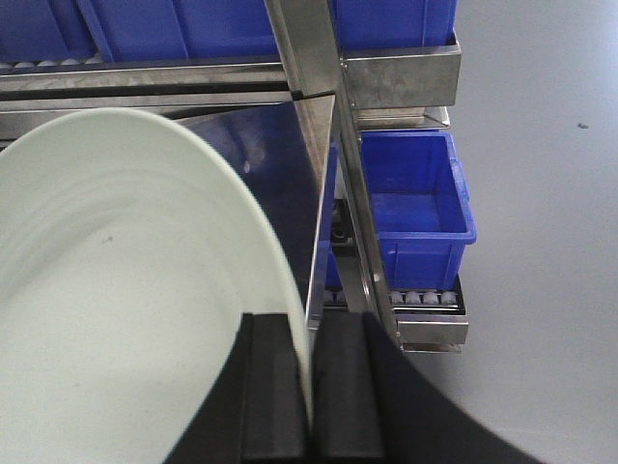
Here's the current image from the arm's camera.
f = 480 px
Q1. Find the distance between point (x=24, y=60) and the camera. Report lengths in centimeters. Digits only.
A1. 68.5

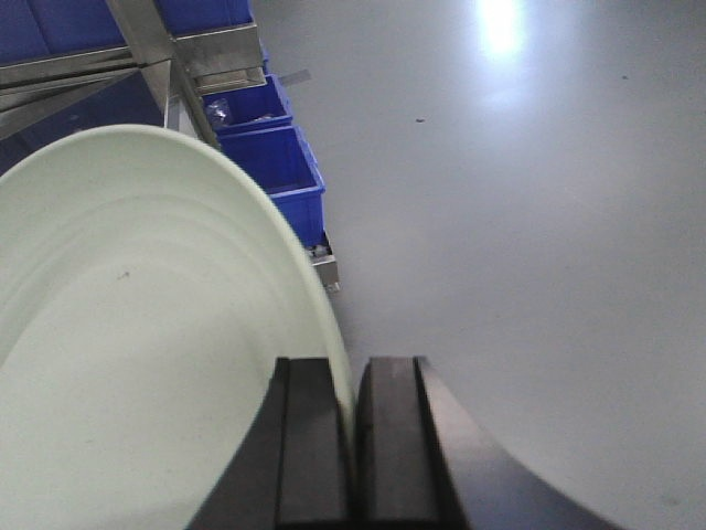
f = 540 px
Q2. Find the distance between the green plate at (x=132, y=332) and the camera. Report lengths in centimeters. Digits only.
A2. 17.1

